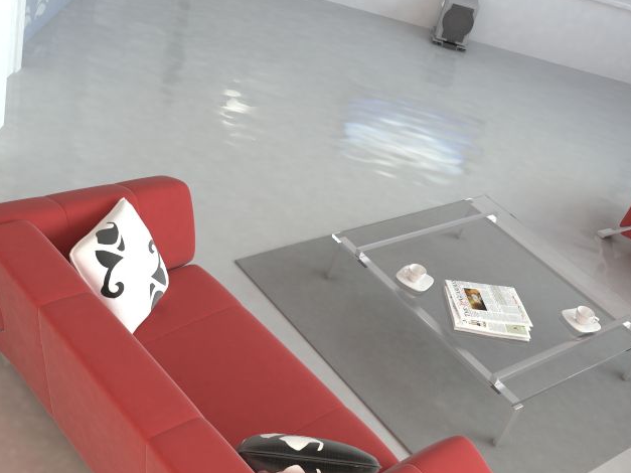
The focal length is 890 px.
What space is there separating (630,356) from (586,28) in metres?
3.83

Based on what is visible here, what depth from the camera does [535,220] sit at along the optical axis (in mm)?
5382

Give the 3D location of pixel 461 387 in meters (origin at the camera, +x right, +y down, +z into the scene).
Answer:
(0.64, 0.66, 3.99)

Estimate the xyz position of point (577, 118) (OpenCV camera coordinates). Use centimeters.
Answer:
(197, -89, 681)

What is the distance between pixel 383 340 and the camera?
412cm

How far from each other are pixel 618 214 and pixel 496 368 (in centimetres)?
241

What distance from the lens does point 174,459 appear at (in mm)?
2357

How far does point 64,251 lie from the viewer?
124 inches

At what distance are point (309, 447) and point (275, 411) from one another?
53cm

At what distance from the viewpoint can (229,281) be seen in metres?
4.20

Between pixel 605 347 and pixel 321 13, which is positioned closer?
pixel 605 347

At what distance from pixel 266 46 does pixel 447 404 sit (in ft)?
11.4

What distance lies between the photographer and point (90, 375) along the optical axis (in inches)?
100.0

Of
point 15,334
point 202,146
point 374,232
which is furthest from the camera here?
point 202,146

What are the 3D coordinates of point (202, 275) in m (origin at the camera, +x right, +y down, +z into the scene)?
(-0.45, 0.15, 3.55)

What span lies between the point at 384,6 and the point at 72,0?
105 inches

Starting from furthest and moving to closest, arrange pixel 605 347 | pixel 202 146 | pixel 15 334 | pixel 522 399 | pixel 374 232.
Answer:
pixel 202 146, pixel 374 232, pixel 605 347, pixel 522 399, pixel 15 334

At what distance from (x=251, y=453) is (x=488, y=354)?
156 centimetres

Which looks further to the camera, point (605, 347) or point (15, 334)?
point (605, 347)

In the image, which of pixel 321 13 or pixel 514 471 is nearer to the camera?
pixel 514 471

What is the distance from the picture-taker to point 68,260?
318cm

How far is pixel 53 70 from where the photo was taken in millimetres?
5417

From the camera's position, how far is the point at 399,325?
13.9 feet
